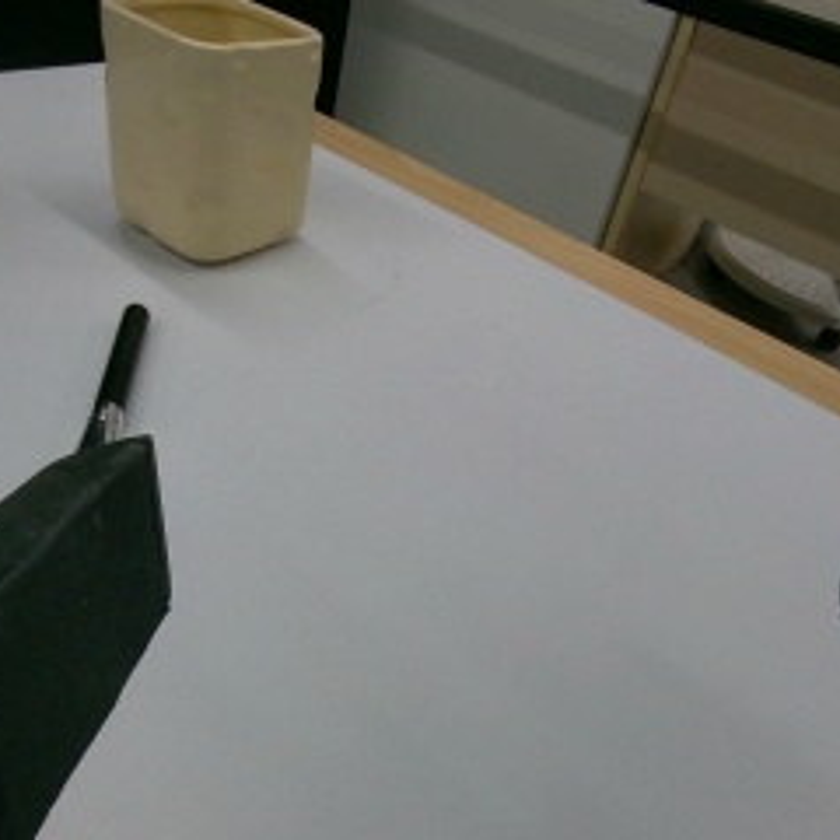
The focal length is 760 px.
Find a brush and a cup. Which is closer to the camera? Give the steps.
Brush: pixel (117, 376), depth: about 30.1 cm
Cup: pixel (215, 120), depth: about 34.2 cm
Compare the depths: 30.1 < 34.2
Closer: brush
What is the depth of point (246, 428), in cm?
30.4
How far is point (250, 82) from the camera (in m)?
0.340
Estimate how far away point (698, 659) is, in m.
0.257
